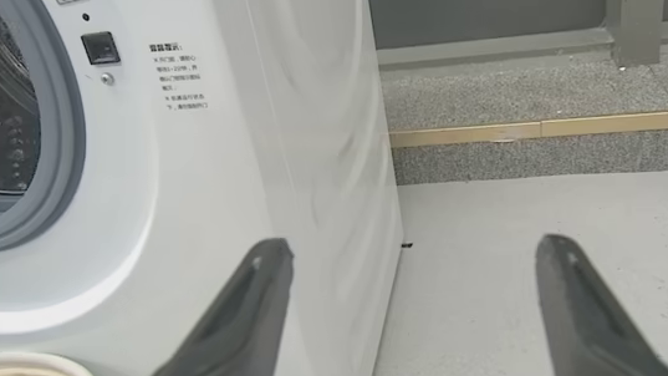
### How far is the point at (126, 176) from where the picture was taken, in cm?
about 52.8 centimeters

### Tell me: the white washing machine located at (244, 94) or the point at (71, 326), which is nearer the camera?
the white washing machine located at (244, 94)

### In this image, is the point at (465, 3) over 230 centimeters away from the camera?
no

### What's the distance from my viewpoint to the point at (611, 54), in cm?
about 127.1 centimeters

